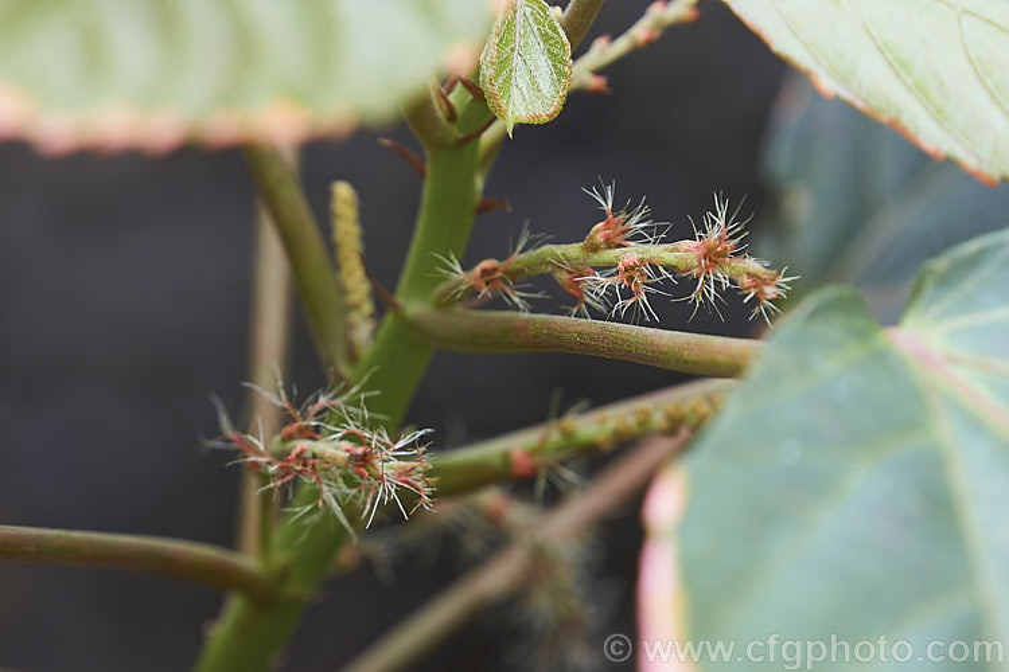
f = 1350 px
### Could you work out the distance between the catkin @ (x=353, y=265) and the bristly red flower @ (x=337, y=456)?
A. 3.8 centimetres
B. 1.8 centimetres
A.

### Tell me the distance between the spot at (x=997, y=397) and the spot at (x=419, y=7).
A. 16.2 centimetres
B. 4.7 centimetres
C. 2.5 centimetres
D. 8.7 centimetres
D.

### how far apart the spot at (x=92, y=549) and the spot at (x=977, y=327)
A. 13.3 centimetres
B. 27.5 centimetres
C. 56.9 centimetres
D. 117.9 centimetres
A.

